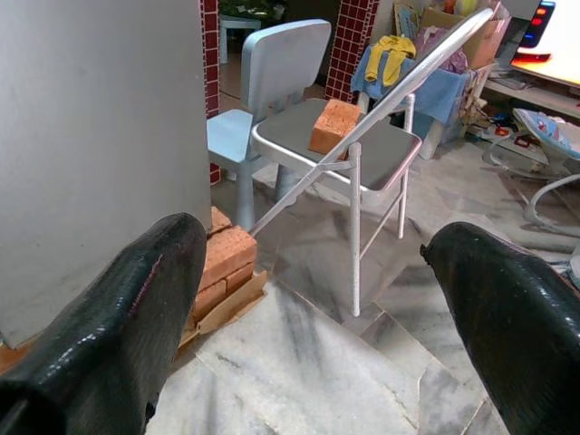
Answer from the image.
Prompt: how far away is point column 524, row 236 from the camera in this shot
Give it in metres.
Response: 1.353 metres

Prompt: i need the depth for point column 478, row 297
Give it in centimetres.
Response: 8.0 centimetres

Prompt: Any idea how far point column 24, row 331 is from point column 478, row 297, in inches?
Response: 28.8 inches

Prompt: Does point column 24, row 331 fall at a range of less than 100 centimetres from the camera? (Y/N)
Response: Y

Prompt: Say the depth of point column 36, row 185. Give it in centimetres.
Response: 51.2 centimetres

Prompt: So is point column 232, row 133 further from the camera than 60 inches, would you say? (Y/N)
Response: N

